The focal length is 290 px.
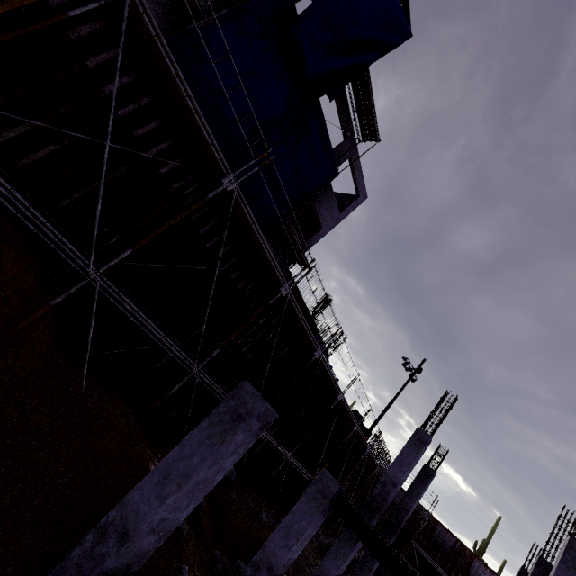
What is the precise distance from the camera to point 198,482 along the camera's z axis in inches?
166

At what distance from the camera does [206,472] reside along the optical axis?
4.25 metres

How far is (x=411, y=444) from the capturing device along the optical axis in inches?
475

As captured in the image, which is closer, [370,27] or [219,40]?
[219,40]

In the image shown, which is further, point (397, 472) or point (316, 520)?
point (397, 472)

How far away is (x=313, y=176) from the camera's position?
15.3 m

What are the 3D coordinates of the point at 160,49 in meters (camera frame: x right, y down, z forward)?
(-2.52, -4.72, 5.71)

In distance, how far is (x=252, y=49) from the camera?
11305 mm

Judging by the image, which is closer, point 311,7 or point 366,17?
point 311,7

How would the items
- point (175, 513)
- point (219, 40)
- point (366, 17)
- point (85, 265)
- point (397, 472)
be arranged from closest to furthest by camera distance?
point (175, 513) → point (85, 265) → point (219, 40) → point (397, 472) → point (366, 17)

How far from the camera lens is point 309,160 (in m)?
14.7

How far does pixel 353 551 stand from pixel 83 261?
1288cm

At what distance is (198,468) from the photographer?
13.6 feet

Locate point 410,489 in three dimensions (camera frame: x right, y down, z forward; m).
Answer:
(6.40, 10.48, 15.01)

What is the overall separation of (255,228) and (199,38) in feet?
24.7

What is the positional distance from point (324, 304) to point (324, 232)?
5.59m

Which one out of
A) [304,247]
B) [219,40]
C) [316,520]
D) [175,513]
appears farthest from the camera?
[304,247]

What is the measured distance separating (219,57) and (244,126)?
2379 millimetres

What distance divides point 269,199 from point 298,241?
3267 mm

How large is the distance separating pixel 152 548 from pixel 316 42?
16.8 m

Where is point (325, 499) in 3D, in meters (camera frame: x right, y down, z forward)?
(0.98, 5.56, 7.55)

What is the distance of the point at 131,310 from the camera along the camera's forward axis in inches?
275

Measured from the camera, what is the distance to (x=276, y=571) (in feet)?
22.8
